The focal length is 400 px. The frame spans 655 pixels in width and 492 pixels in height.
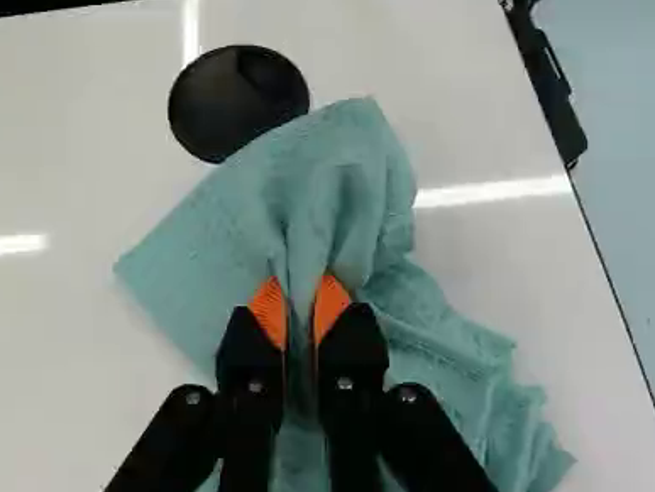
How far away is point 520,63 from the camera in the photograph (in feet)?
0.88

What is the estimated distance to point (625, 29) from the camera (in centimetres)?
125.1

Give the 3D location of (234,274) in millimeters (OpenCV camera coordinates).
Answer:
(-47, 14, 198)

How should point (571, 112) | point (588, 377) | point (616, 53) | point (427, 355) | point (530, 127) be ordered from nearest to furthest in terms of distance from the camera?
point (427, 355), point (588, 377), point (530, 127), point (571, 112), point (616, 53)

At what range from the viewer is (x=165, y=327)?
0.659 ft

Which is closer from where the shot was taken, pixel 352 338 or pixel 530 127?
pixel 352 338

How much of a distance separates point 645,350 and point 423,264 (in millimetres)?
1058

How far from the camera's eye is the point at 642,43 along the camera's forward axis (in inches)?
48.83

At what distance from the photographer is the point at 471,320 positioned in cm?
22.3

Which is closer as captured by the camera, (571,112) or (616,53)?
(571,112)

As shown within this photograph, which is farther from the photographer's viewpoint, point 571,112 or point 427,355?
point 571,112

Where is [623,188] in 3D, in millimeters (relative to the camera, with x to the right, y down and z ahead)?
(773, -154, 1110)

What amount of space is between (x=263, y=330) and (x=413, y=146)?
6.41 inches

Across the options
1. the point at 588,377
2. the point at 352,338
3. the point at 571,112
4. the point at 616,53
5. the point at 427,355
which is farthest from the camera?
the point at 616,53

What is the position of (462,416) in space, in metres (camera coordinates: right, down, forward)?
(0.059, 0.076, 0.189)

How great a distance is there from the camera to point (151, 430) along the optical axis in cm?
11.3

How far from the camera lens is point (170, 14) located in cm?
26.5

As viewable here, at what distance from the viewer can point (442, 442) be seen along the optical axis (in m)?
0.11

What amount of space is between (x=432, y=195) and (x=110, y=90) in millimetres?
214

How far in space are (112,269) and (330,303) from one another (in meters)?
0.14

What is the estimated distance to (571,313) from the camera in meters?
0.23

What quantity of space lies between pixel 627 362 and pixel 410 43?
0.22 meters
